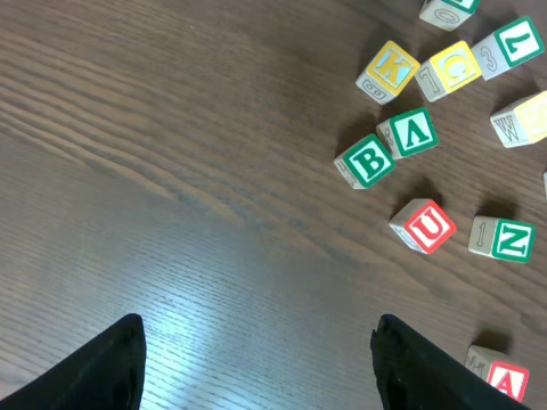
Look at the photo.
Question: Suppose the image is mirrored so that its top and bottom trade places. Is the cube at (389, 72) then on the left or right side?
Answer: Right.

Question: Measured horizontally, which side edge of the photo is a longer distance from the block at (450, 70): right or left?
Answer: Left.

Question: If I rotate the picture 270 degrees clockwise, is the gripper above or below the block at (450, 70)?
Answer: Below.

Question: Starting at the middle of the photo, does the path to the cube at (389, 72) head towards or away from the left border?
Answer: Away from.

